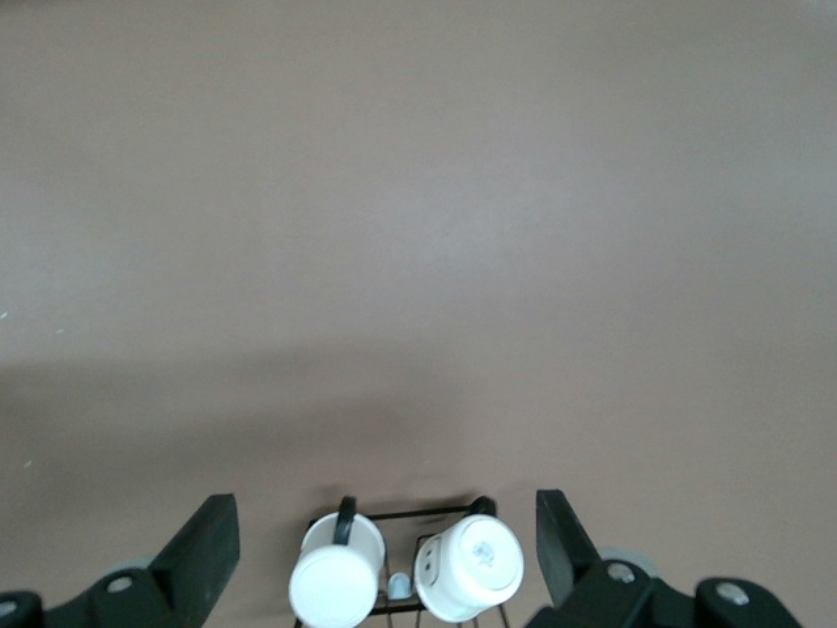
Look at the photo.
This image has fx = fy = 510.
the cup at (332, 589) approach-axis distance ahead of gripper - 31 centimetres
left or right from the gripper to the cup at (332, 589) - Left
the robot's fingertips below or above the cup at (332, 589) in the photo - Above
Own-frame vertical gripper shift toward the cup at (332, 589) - Down
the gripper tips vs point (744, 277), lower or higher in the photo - Lower
